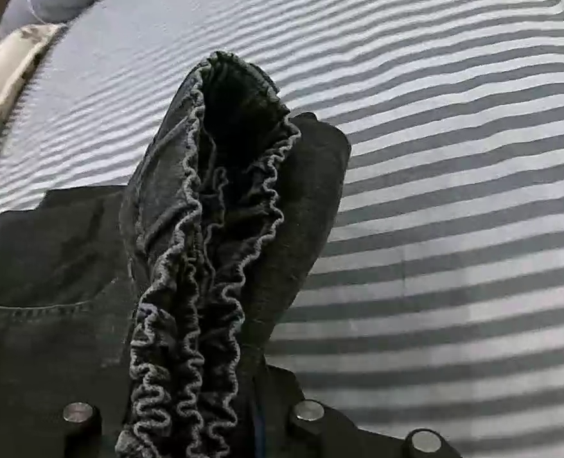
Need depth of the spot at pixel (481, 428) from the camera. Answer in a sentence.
From the viewpoint of this photo, the spot at pixel (481, 428) is 138 millimeters away.
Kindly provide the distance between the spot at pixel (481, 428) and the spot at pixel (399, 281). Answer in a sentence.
In the real scene, the spot at pixel (481, 428) and the spot at pixel (399, 281) are separated by 81 millimeters, point to point.
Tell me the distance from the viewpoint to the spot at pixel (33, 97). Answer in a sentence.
The distance between the lens and the spot at pixel (33, 97) is 585 millimeters.
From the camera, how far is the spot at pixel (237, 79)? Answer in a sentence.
In this image, the depth of the spot at pixel (237, 79) is roughly 103 millimeters.
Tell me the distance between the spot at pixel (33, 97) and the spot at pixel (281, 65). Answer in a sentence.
Going straight from the spot at pixel (33, 97) to the spot at pixel (281, 65) covers 542 millimeters.
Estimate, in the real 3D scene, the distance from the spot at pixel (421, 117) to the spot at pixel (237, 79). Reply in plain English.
Straight-line distance, the spot at pixel (421, 117) to the spot at pixel (237, 79): 153 millimeters.
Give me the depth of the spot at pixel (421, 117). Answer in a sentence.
The spot at pixel (421, 117) has a depth from the camera of 219 millimeters.
